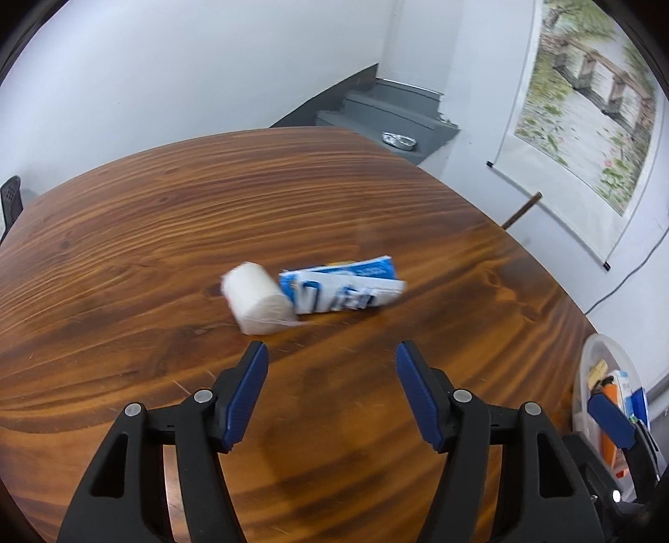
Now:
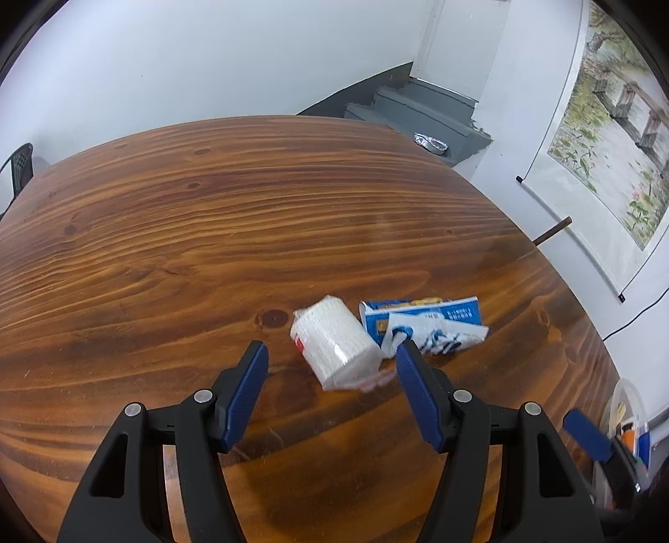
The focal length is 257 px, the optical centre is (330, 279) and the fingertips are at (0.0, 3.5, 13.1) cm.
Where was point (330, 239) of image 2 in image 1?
[269, 228]
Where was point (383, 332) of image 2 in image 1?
[295, 288]
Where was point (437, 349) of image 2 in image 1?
[353, 303]
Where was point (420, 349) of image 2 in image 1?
[336, 304]
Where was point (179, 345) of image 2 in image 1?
[147, 315]
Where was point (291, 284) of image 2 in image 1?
[234, 264]
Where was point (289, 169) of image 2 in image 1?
[243, 177]
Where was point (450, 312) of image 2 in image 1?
[361, 270]
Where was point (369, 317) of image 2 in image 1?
[285, 277]
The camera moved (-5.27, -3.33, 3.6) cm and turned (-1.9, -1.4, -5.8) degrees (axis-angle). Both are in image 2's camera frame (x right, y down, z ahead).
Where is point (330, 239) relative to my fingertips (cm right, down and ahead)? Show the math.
Match in image 1: (269, 228)
Lens distortion: small
Corrected for the turn = (269, 228) rotated by (1.9, 1.4, 5.8) degrees = (281, 214)
Parallax in x = 281 − 330 = -49 px
Pixels from centre = 281 − 330 = -49 px
Depth = (focal length × move right − pixels from centre × move ahead) / parallax = (257 × (-5.27) − (-49) × 3.6) / (-49) = (-1354.39 − (-176.4)) / (-49) = -1177.99 / (-49) = 24.0 cm
Right of the camera = (x − centre x) × depth / focal length = (330 − 330) × 24.0 / 257 = 0.0 cm
Down from the camera = (y − centre y) × depth / focal length = (239 − 279) × 24.0 / 257 = -3.7 cm
From the fingertips = (right, down, depth) − fingertips = (0.0, -3.7, 24.0) − (0.0, 3.5, 13.1) = (0.0, -7.2, 10.9) cm
Between the fingers? no
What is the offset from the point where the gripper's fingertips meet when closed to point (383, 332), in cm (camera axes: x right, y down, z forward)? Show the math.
Match in image 1: (295, 288)
Lens distortion: small
Corrected for the turn = (295, 288) rotated by (1.9, 1.4, 5.8) degrees = (301, 276)
Parallax in x = 301 − 383 = -82 px
Pixels from centre = 301 − 330 = -29 px
Depth = (focal length × move right − pixels from centre × move ahead) / parallax = (257 × (-5.27) − (-29) × 3.6) / (-82) = (-1354.39 − (-104.4)) / (-82) = -1249.99 / (-82) = 15.2 cm
Right of the camera = (x − centre x) × depth / focal length = (383 − 330) × 15.2 / 257 = 3.1 cm
Down from the camera = (y − centre y) × depth / focal length = (332 − 279) × 15.2 / 257 = 3.1 cm
From the fingertips = (right, down, depth) − fingertips = (3.1, 3.1, 15.2) − (0.0, 3.5, 13.1) = (3.1, -0.4, 2.1) cm
Between the fingers? no
